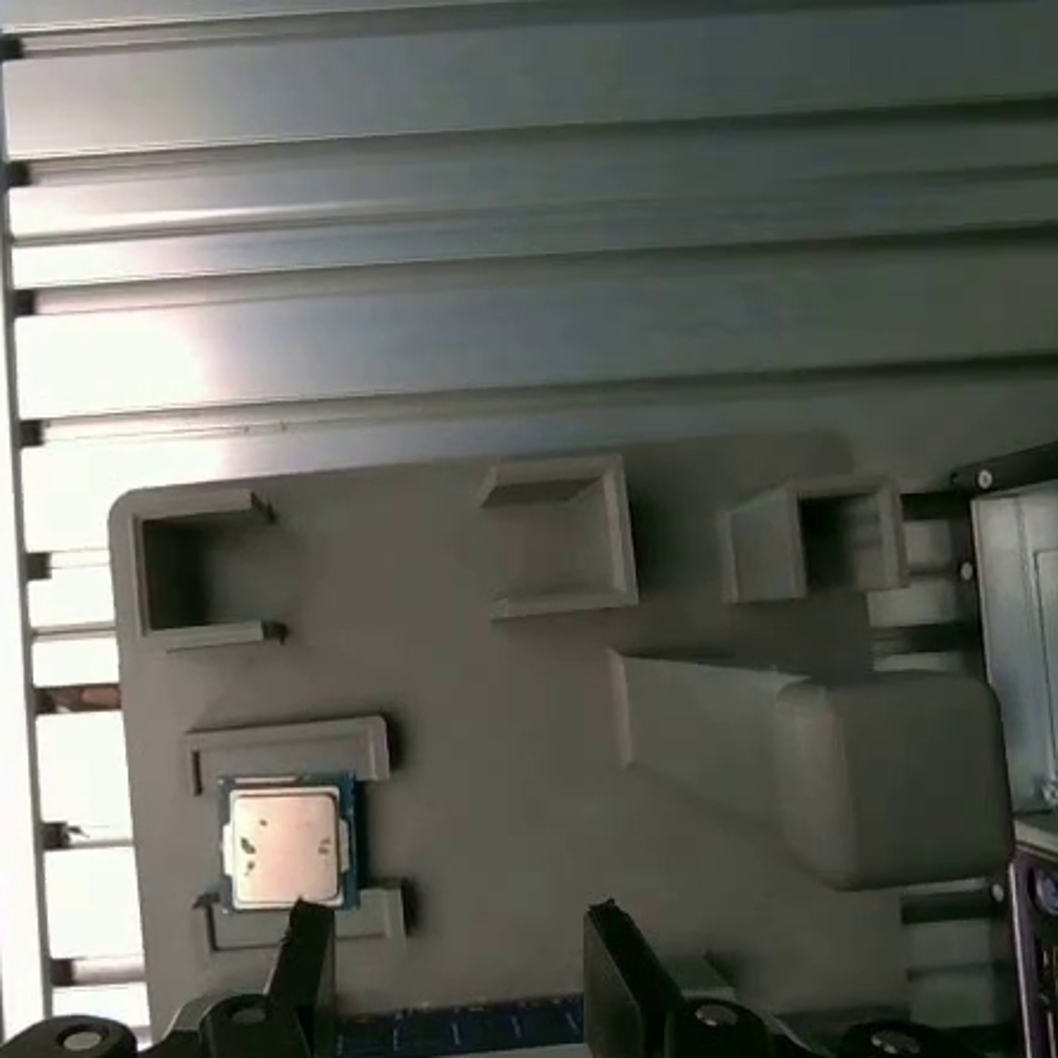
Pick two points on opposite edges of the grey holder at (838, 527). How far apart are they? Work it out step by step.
Real span ≈ 4.8 cm
Edge pixels: (722, 547), (901, 529)
Span in the image = √((901 − 722)² + (547 − 529)²) = 180 px
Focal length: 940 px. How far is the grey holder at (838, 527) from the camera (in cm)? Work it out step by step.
Depth = focal length × real span / span in the image = 940 × 4.8 / 180 = 25.1 cm
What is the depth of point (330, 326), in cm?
28.1
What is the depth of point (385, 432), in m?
0.280
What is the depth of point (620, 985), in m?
0.120
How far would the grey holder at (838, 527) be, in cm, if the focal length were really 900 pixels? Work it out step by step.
Depth = focal length × real span / span in the image = 900 × 4.8 / 180 = 24.0 cm
